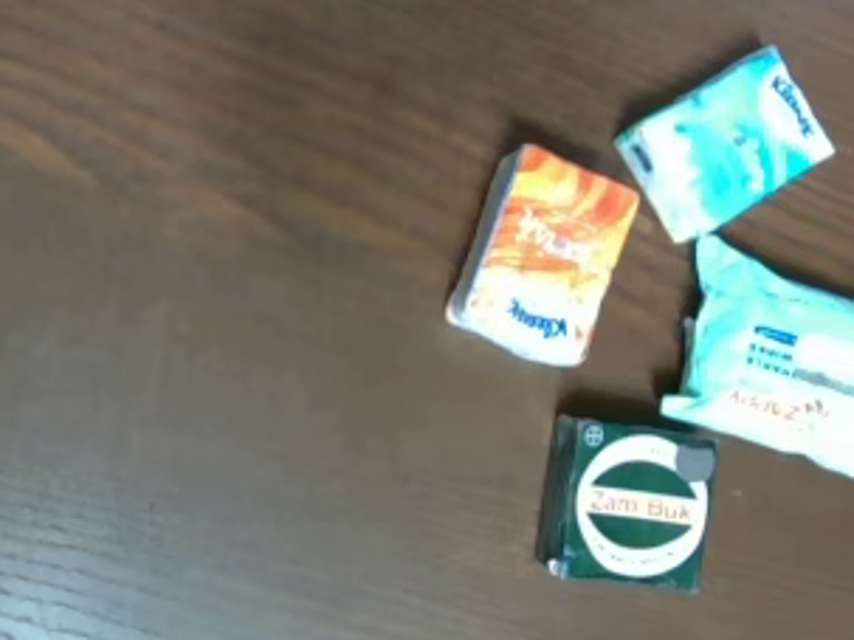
<question>The orange packet is fixed in place; which horizontal direction should the teal wipes pouch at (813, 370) be shifted to reach it?</question>
<answer>left</answer>
<question>Is the orange packet over 12 centimeters wide? Answer yes or no.</question>
<answer>no</answer>
<question>Camera directions only: what left/right, up/down and forward/back move takes the green box at (632, 472) to the teal wipes pouch at (813, 370)?</question>
<answer>right 7.6 centimeters, up 3.9 centimeters, forward 1.0 centimeters</answer>
<question>Is the green box at (632, 472) too wide for gripper fingers that max out at 9 centimeters? Answer yes or no.</question>
<answer>no</answer>
<question>Quick one: the small teal pack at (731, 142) wider than 2.1 centimeters? Answer yes or no.</question>
<answer>yes</answer>
<question>Direction check: does moving the orange packet to the small teal pack mean going left or right in the image?</question>
<answer>right</answer>
<question>Picture-wise, does getting the small teal pack to the teal wipes pouch require moving it down or up?</question>
<answer>down</answer>
